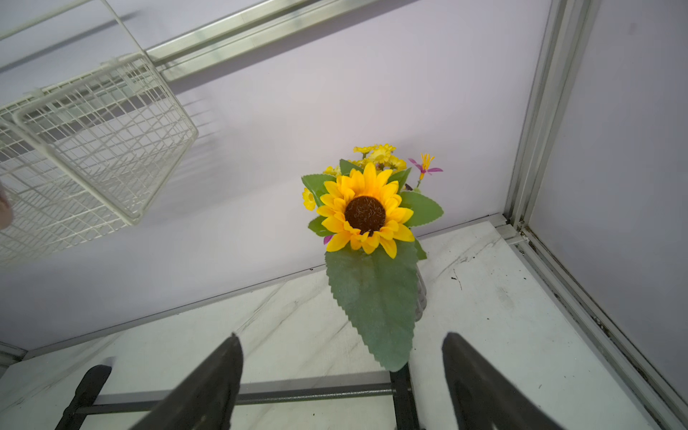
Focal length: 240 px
What lateral offset do the fingertips have to make up to be aligned with the sunflower bouquet @ column 364, row 214, in inches?
Answer: right: 0.8 inches
What depth would a depth sensor at the camera report for the sunflower bouquet @ column 364, row 214?
(A) 8.2 inches (B) 5.1 inches
Answer: (A)
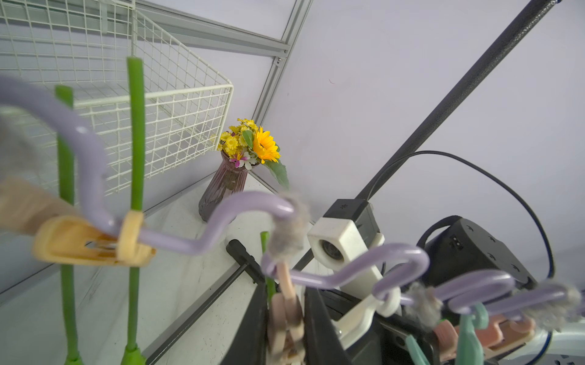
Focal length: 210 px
What lateral offset do the fingertips have to make up to be aligned with the sunflower vase @ column 228, row 182?
(A) right: 5.5 inches (B) left: 5.5 inches
Answer: (B)
What depth would a depth sensor at the camera report for the peach clothespin @ column 285, row 312?
(A) 5.4 inches (B) 3.2 inches (C) 9.4 inches
Answer: (B)
